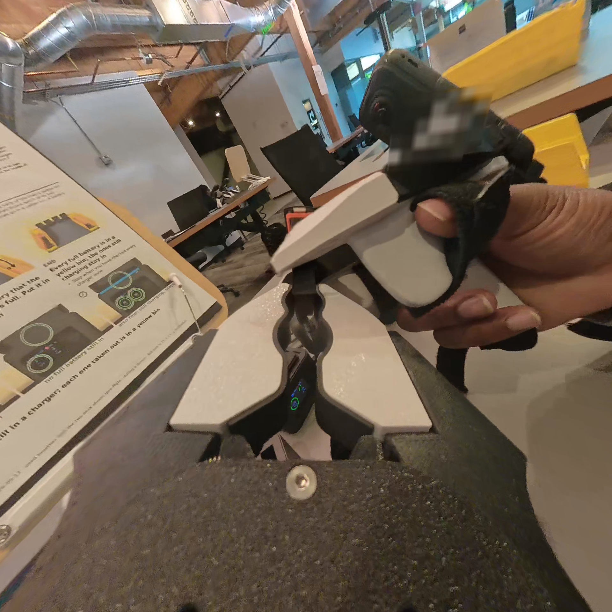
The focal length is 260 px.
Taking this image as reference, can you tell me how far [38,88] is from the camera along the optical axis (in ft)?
10.16

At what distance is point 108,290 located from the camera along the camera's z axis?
0.932ft

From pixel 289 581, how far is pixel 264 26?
5951 millimetres

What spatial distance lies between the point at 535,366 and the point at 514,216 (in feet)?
0.52

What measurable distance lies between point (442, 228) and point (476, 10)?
146.1 centimetres

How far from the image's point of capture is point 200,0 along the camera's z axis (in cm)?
326.0

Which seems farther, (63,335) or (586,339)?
(63,335)

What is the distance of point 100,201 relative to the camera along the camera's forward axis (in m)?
0.32

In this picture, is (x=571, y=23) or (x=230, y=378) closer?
(x=230, y=378)

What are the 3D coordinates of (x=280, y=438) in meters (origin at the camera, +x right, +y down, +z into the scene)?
(-0.020, 0.109, 0.210)

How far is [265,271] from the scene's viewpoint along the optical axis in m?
3.02

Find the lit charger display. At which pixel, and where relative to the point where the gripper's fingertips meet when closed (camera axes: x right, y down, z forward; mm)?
(298, 397), offset (-7, 103, 119)

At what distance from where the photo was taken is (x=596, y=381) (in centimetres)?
18.3

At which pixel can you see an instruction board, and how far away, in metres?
(83, 298), 0.270 metres

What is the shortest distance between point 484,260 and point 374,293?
0.07 meters

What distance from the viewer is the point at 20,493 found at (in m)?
0.20

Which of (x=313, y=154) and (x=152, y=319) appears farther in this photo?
(x=313, y=154)

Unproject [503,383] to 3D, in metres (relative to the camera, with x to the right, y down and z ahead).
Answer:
(0.161, 0.063, 0.210)

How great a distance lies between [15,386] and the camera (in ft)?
0.73
